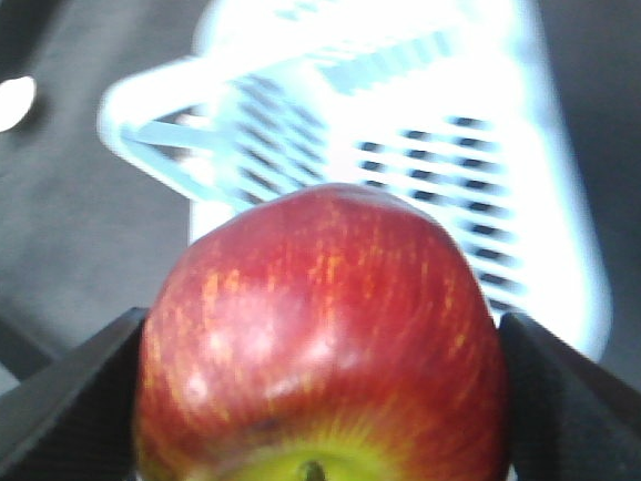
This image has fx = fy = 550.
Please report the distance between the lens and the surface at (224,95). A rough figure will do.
34 centimeters.

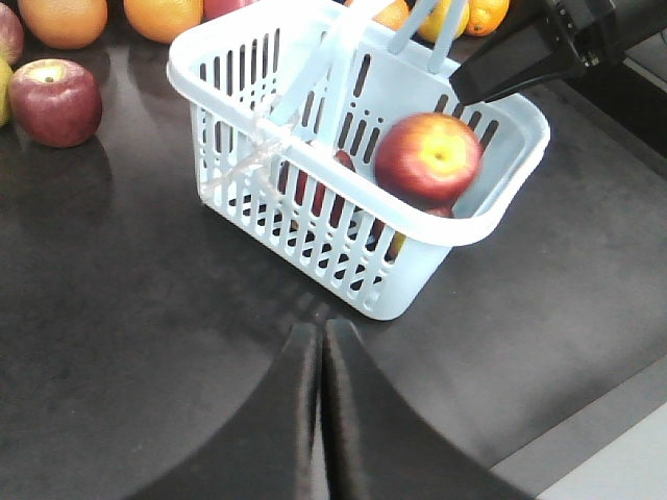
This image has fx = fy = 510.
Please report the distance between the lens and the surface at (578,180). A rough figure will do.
62 centimeters.

